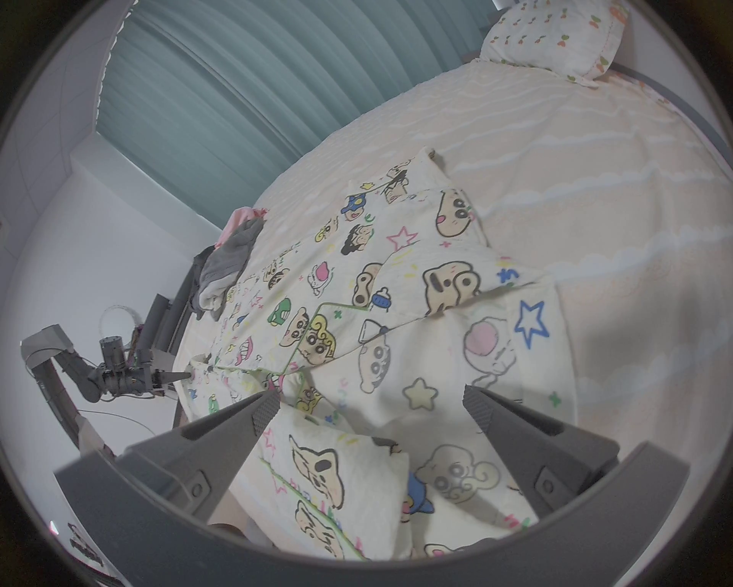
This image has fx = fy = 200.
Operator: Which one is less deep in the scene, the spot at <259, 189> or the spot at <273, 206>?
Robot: spot at <273, 206>
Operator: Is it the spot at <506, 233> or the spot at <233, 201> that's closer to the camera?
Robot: spot at <506, 233>
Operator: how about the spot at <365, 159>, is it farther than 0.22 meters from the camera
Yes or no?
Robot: Yes.
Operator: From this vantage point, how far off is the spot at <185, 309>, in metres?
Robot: 1.745
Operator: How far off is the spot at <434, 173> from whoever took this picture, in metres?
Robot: 0.184
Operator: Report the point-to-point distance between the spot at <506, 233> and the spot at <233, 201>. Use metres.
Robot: 2.449
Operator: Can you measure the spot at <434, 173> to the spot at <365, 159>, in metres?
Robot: 0.255
